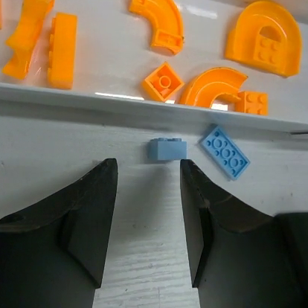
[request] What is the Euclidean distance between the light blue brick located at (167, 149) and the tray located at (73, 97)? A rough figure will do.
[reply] 55 millimeters
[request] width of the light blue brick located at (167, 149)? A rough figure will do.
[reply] 12 millimeters
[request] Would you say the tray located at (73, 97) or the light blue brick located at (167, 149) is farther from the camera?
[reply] the light blue brick
